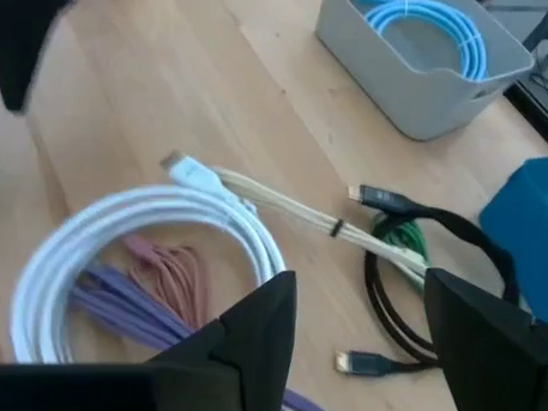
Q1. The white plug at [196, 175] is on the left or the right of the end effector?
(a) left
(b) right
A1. a

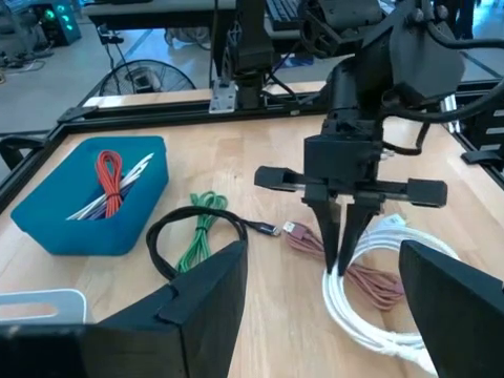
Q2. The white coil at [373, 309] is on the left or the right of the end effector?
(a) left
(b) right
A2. b

